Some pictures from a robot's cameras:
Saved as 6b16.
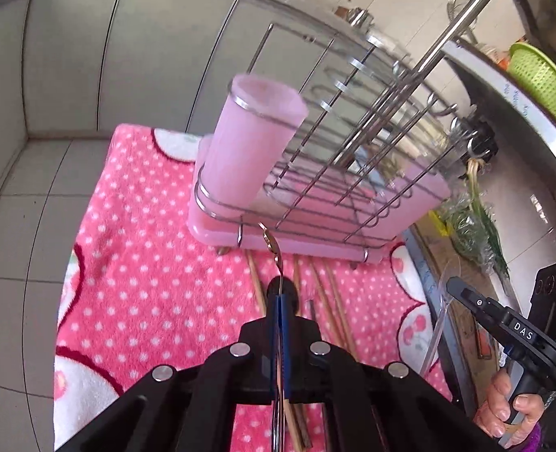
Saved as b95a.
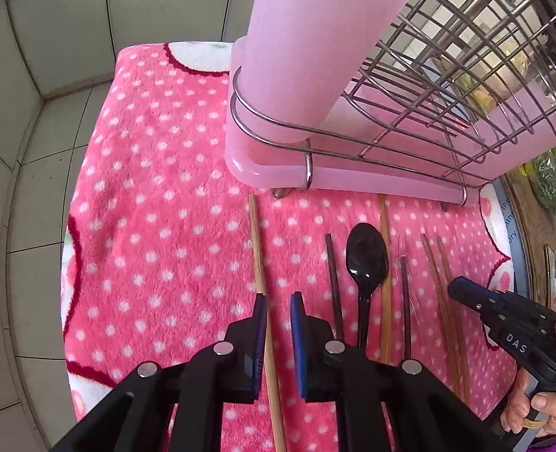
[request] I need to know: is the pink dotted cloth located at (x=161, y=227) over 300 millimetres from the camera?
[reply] no
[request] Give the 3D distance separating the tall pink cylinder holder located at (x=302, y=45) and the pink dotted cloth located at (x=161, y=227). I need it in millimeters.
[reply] about 132 millimetres
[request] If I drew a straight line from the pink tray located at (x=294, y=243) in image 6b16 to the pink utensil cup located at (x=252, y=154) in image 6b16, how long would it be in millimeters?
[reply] about 121 millimetres
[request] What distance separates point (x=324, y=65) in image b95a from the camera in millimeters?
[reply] about 91 millimetres
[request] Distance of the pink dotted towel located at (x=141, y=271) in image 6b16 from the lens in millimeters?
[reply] about 206 millimetres
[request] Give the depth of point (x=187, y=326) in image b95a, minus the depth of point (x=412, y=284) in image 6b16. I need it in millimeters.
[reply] -247 millimetres
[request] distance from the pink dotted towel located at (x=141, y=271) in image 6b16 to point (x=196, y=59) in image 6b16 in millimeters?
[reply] about 809 millimetres
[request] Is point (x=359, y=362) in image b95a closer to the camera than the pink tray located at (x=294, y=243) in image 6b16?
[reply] yes
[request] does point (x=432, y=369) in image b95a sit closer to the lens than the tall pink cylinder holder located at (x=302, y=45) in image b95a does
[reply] no
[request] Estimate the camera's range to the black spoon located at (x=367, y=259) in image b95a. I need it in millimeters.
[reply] about 178 millimetres
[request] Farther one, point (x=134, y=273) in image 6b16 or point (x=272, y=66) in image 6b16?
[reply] point (x=272, y=66) in image 6b16
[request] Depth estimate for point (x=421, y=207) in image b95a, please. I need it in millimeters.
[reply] about 220 millimetres
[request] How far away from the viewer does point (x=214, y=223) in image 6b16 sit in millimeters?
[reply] about 237 millimetres
